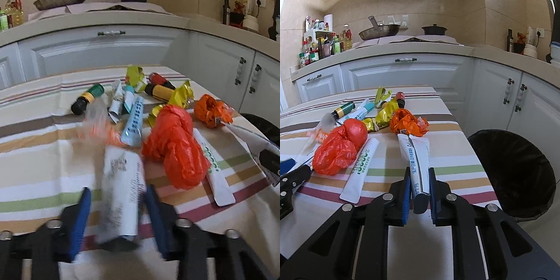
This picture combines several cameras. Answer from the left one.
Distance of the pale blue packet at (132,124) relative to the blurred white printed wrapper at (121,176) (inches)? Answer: Straight line: 3.3 inches.
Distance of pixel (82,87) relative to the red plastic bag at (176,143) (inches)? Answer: Straight line: 9.7 inches.
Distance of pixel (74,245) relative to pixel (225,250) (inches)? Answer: Straight line: 2.8 inches.
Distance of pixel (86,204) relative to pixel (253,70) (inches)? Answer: Straight line: 26.7 inches.
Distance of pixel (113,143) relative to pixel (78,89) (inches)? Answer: Straight line: 7.7 inches.
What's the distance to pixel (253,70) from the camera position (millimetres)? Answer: Looks like 489 millimetres.
